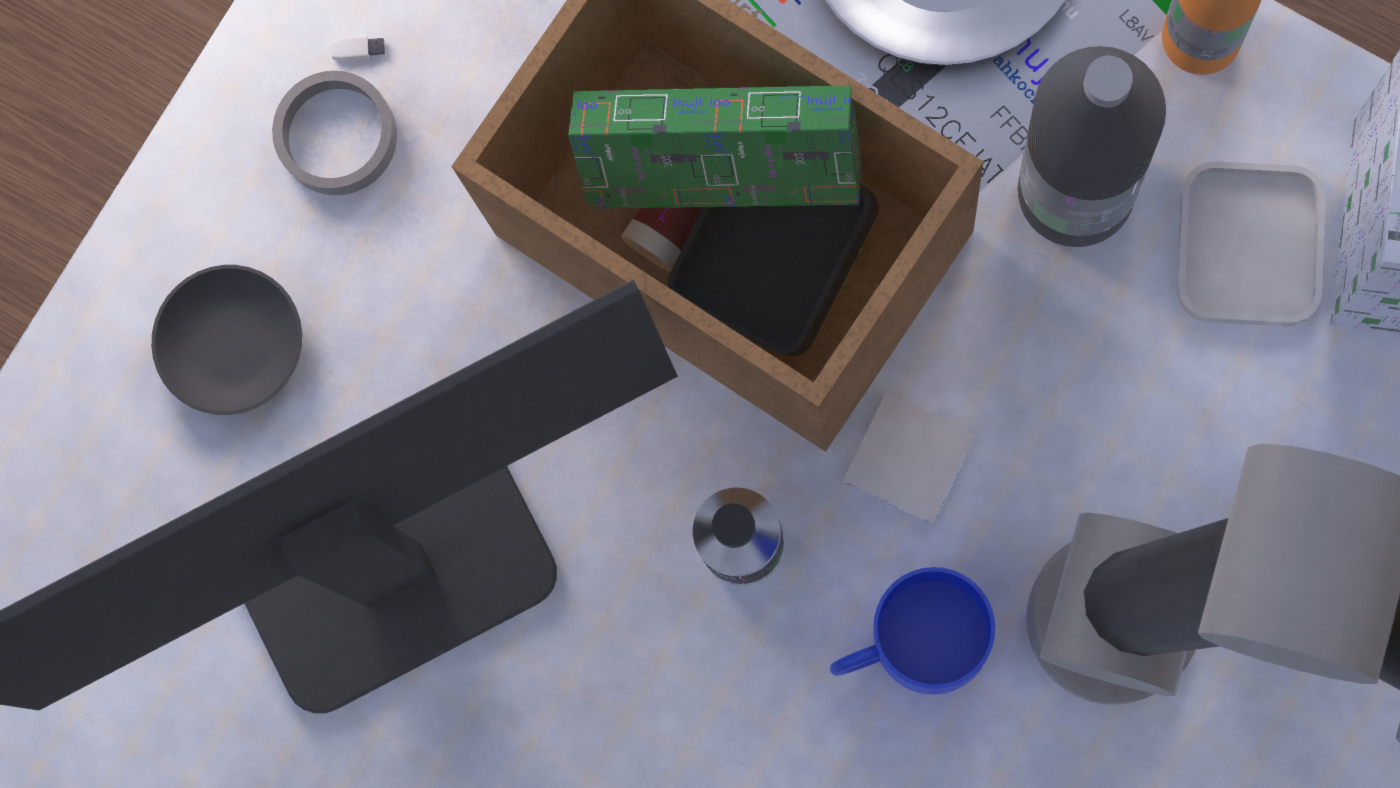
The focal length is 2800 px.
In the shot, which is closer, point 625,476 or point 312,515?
point 312,515

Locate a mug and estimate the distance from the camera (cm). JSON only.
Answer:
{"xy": [928, 632], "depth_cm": 205.0}

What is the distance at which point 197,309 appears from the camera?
83.57 inches

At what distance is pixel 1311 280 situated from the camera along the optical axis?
207.3 centimetres

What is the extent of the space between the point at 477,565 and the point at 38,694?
0.339m

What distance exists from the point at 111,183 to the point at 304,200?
0.864 meters

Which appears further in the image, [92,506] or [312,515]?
[92,506]

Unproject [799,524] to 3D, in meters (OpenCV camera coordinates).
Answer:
(0.074, 0.097, 2.073)

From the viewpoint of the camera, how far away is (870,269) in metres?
2.096

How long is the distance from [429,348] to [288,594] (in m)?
0.212

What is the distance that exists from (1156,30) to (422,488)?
2.188 ft

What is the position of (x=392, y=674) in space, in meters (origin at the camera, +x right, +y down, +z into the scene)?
(-0.227, 0.207, 2.065)

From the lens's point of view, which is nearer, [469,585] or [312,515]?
[312,515]

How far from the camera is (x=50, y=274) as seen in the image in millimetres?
2926

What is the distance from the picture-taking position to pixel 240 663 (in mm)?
2084

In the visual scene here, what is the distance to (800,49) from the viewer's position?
190.3cm

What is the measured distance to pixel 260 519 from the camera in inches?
68.45

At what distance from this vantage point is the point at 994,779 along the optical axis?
6.674 feet
